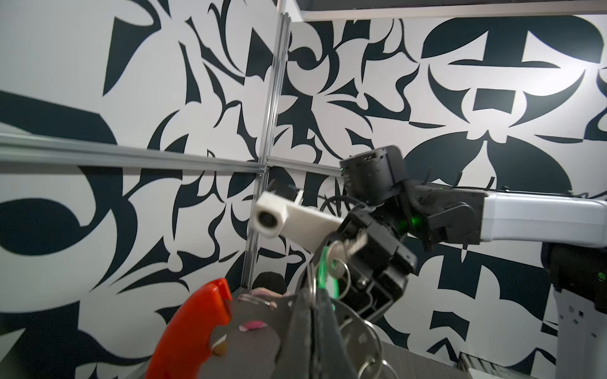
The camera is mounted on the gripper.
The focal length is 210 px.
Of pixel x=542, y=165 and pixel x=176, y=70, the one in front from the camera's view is pixel x=176, y=70.
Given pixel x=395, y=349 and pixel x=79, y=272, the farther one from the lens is pixel x=395, y=349.
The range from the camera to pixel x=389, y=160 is 0.238 meters.
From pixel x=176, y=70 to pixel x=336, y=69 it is 0.499 meters.
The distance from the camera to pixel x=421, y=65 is 0.663 meters.
